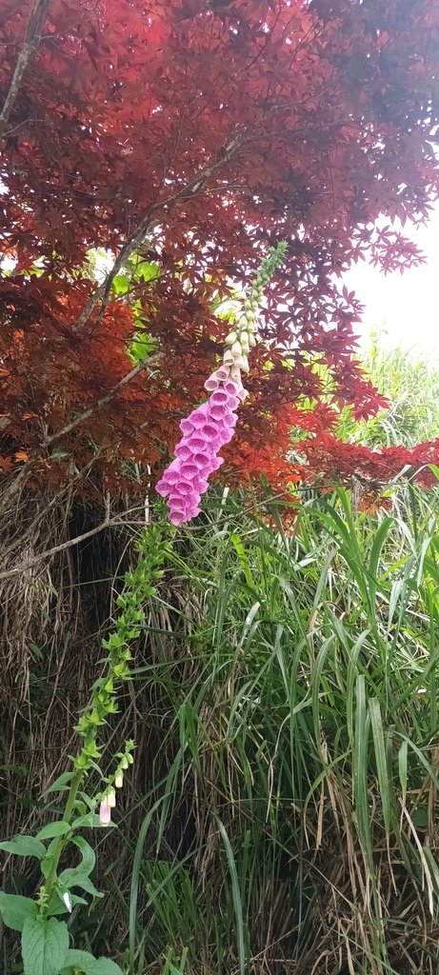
Input: Compared to 5.5 cm, is the serrated green leaf seen at (80, 869) wider?
Output: No
